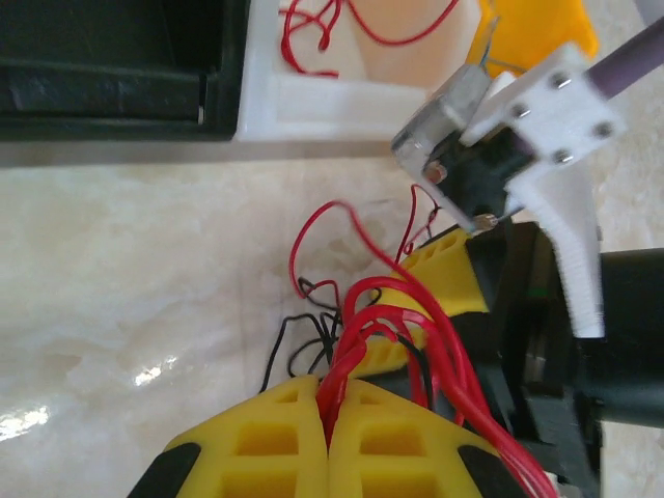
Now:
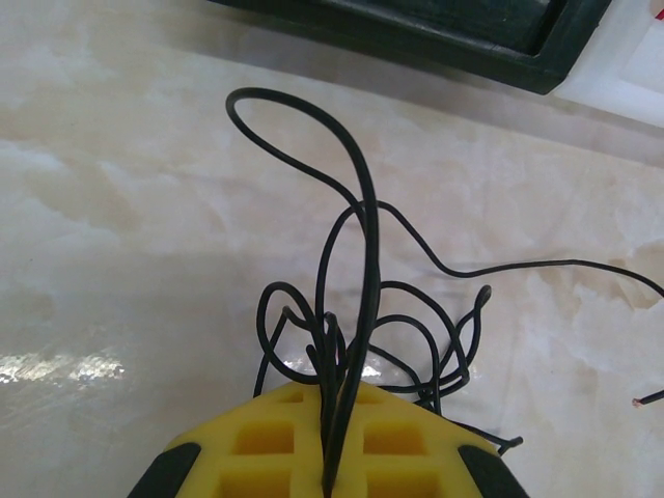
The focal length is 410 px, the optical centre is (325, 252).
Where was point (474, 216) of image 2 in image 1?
[208, 243]
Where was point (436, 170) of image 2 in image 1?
[166, 216]
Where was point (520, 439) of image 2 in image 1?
hidden
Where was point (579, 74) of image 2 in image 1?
[244, 124]
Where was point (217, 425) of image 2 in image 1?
on the gripper
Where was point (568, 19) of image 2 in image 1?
[214, 92]
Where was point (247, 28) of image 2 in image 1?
out of view
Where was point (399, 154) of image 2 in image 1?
[129, 212]
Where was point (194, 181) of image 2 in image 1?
out of view
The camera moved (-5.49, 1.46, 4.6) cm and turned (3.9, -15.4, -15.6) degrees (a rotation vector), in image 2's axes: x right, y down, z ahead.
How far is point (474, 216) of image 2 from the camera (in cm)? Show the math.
Same point in image 1: (208, 243)
Lens distortion: small
With the camera's turn undone = (208, 243) rotated by (-3.9, 15.4, 15.6) degrees = (323, 255)
Parallax in x = 323 − 474 = -151 px
Pixels from centre = 323 − 325 = -2 px
Depth = (focal length × move right − pixels from centre × move ahead) / parallax = (410 × (-5.49) − (-2) × 4.6) / (-151) = (-2250.9 − (-9.2)) / (-151) = -2241.7 / (-151) = 14.8 cm
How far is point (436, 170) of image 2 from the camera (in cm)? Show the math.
Same point in image 1: (166, 216)
Lens distortion: small
With the camera's turn undone = (166, 216) rotated by (-3.9, 15.4, 15.6) degrees = (293, 221)
Parallax in x = 293 − 436 = -143 px
Pixels from centre = 293 − 325 = -32 px
Depth = (focal length × move right − pixels from centre × move ahead) / parallax = (410 × (-5.49) − (-32) × 4.6) / (-143) = (-2250.9 − (-147.2)) / (-143) = -2103.7 / (-143) = 14.7 cm
